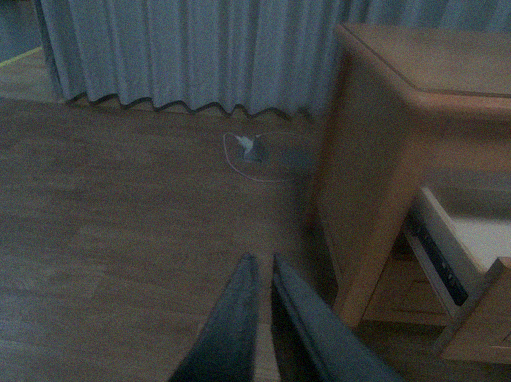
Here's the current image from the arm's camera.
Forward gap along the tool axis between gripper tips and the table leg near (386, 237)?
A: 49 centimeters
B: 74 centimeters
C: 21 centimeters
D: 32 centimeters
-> D: 32 centimeters
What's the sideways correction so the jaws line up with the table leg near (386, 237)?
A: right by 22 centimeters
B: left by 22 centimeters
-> A: right by 22 centimeters
